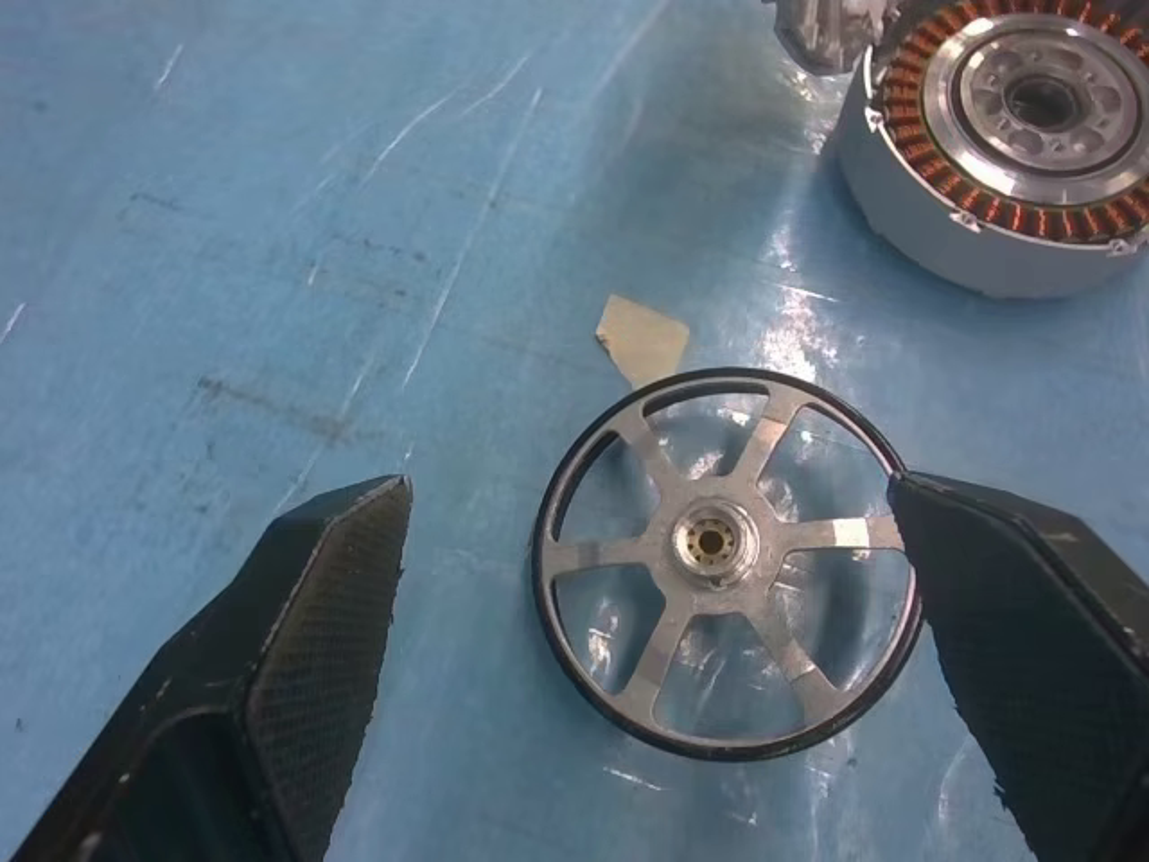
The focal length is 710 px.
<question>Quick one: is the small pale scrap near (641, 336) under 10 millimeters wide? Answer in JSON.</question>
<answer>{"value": false}</answer>
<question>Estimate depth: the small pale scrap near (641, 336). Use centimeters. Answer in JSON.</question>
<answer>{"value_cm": 19.0}</answer>
